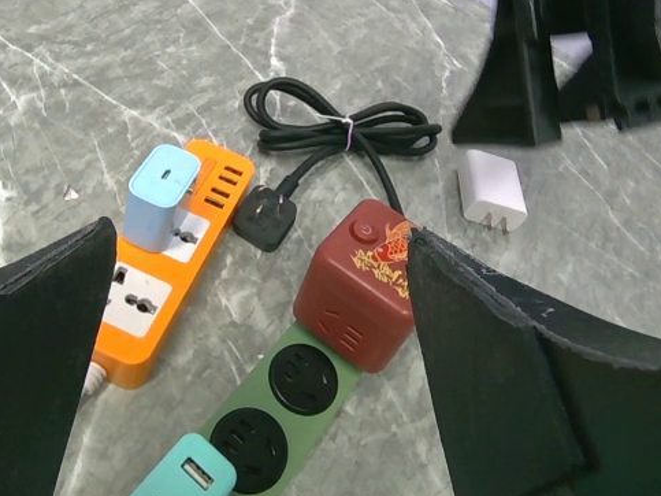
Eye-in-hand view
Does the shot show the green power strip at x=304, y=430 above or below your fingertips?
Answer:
The green power strip at x=304, y=430 appears below the fingertips in the shot.
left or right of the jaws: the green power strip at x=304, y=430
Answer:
Right for the green power strip at x=304, y=430.
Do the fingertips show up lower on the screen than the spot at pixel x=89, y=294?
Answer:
No.
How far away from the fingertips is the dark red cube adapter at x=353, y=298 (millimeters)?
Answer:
113 millimeters.
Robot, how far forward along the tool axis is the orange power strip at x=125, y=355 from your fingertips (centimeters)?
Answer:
1.4 centimeters or so.
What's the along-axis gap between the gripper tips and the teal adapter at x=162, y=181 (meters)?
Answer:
0.092 meters.
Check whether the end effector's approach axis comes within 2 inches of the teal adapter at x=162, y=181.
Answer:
No.
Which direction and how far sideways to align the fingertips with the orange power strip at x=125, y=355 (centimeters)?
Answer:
6.9 centimeters left or so.
